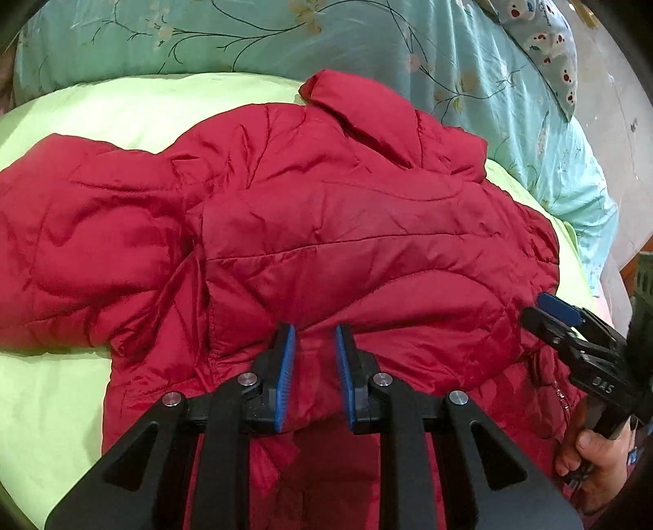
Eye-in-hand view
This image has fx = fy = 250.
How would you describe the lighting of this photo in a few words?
Bright, fairly even lighting.
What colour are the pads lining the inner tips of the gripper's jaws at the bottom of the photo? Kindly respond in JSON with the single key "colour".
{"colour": "blue"}
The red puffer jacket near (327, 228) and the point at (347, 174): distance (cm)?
Best guess: 7.8 cm.
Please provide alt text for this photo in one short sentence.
A red puffer jacket lies spread on bedding while black gripper jaws reach towards it and a hand holds another black device at the right.
